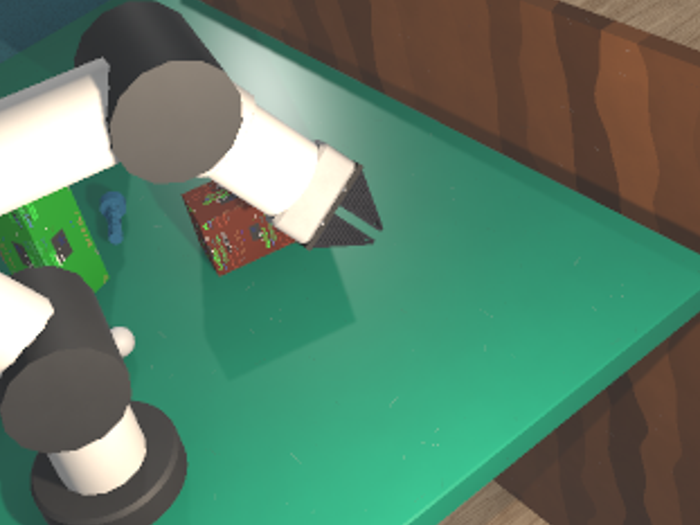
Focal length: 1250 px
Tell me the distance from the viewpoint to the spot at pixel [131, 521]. It's about 107 cm away.
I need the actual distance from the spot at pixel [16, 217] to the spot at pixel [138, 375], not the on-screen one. Close to 20 cm.
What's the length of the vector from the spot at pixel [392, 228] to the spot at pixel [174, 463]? I'd say 37 cm.
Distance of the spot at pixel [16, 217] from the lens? Maybe 123 cm.
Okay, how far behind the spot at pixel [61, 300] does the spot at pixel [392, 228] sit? 31 cm behind.
